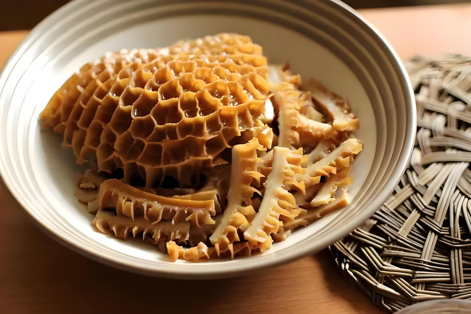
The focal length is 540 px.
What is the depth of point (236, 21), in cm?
33.5
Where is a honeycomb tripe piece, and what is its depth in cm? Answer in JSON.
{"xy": [163, 108], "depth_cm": 25.9}
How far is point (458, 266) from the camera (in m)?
0.26
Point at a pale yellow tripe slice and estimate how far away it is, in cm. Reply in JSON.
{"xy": [239, 195], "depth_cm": 25.5}
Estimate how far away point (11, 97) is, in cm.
28.4
